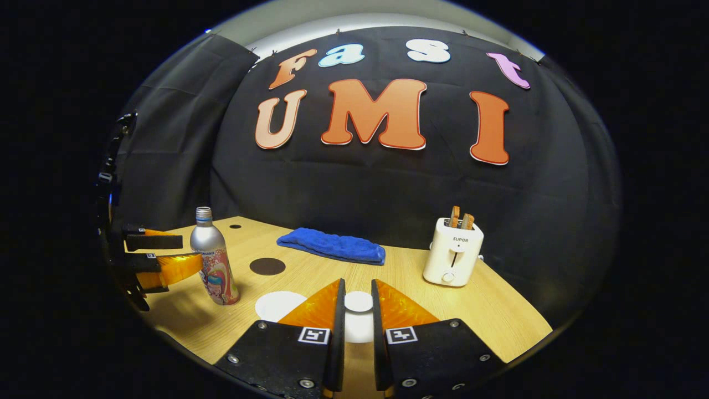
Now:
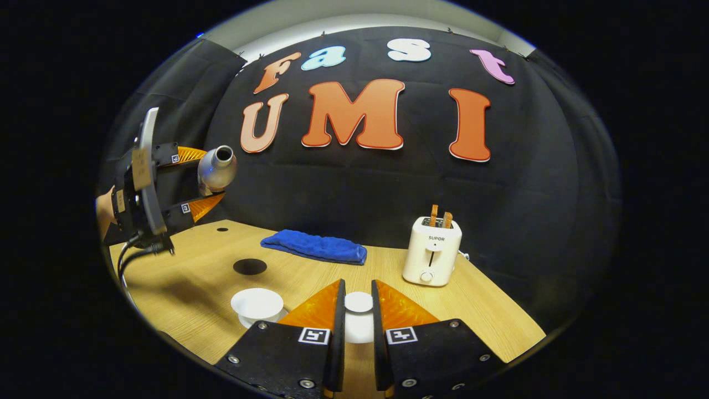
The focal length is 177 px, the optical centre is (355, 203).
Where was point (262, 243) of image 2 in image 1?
[279, 241]
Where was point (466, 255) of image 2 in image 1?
[481, 256]
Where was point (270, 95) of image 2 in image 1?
[286, 90]
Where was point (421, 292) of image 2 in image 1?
[442, 293]
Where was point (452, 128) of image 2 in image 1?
[473, 131]
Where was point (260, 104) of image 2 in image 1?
[276, 100]
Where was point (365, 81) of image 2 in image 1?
[387, 80]
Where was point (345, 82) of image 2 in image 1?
[366, 80]
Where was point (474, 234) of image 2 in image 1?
[491, 236]
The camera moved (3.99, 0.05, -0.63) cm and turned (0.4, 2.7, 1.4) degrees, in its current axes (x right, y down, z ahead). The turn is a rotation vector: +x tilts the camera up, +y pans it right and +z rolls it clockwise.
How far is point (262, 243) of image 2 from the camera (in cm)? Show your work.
In image 1: (279, 241)
Lens distortion: too large to triangulate
Depth ≈ 52.9 cm
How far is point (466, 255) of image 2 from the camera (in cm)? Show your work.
In image 1: (481, 256)
Lens distortion: too large to triangulate
Depth ≈ 55.3 cm
